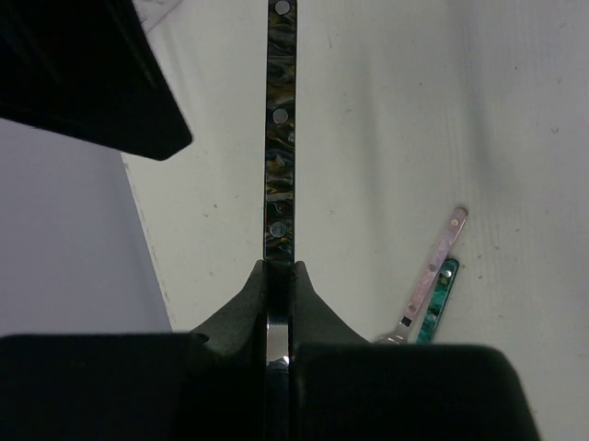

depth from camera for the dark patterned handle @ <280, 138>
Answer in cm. 14.1 cm
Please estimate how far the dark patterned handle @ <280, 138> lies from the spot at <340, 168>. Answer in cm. 21.7 cm
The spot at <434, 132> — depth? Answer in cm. 29.0 cm
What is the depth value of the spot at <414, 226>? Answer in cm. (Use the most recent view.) 32.2 cm
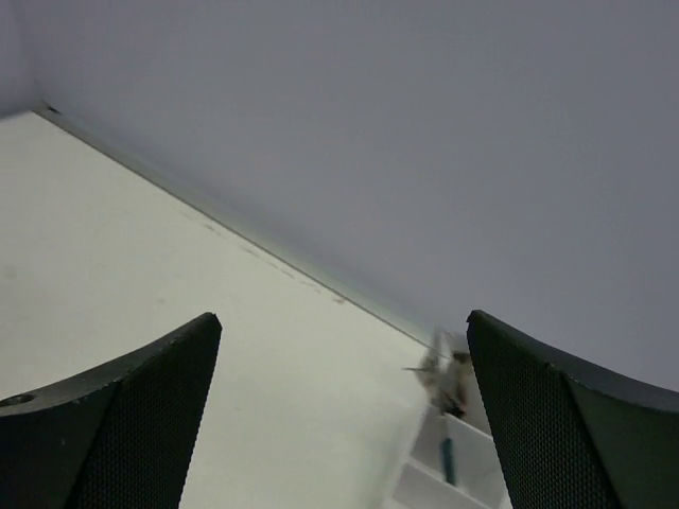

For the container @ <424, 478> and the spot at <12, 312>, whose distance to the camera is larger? the spot at <12, 312>
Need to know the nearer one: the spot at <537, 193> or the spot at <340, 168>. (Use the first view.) the spot at <537, 193>
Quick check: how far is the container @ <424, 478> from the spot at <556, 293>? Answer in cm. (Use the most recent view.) 26.1 cm
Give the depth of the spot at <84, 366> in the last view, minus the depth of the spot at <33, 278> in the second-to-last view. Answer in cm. -7.1 cm
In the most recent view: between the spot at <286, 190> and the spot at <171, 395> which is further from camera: the spot at <286, 190>
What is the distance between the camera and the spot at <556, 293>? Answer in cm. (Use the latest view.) 48.7 cm
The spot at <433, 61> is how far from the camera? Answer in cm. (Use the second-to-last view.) 27.6 cm
